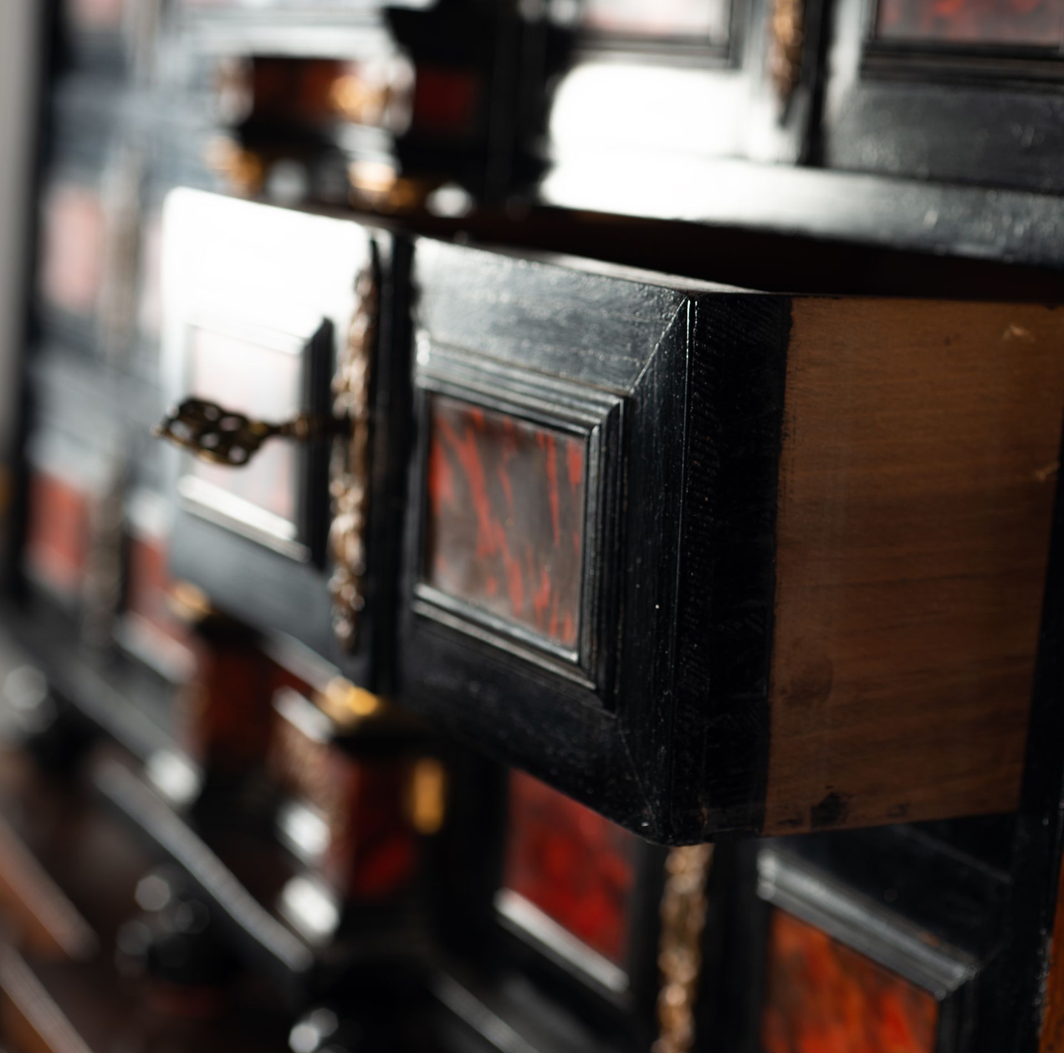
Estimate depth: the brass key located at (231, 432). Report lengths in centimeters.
68 centimeters

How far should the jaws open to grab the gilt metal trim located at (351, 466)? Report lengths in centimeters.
1 centimeter

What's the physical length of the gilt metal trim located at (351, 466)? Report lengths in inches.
4 inches

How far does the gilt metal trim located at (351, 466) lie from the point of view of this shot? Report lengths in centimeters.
70 centimeters

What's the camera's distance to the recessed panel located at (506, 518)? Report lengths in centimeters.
63 centimeters

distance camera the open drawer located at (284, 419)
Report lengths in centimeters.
71 centimeters

